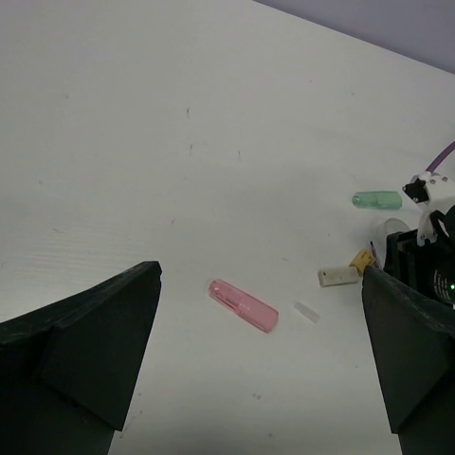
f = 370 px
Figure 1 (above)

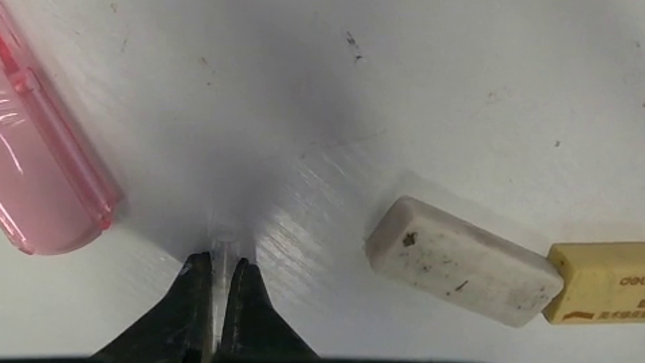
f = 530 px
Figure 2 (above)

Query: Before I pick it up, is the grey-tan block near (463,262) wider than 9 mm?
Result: Yes.
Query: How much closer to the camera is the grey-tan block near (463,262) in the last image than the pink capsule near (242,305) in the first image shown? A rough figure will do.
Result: 270 mm.
